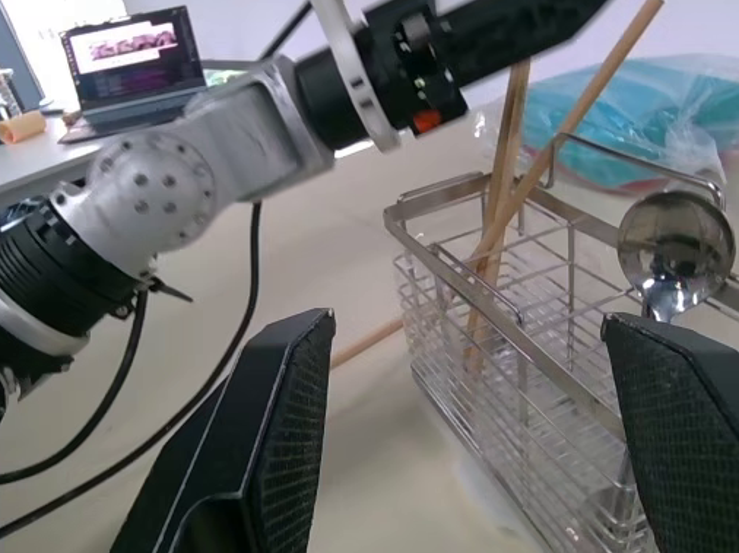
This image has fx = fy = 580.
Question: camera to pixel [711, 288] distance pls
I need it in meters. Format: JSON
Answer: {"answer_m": 0.216}

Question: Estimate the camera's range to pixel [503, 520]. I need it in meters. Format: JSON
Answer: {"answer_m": 0.309}

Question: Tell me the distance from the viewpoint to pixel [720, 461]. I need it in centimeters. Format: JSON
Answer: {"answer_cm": 6.4}

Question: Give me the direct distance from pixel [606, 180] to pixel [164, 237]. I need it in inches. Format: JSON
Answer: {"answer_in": 19.4}

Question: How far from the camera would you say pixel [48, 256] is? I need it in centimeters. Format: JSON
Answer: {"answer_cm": 25.4}

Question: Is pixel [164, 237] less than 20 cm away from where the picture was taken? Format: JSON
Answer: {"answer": false}

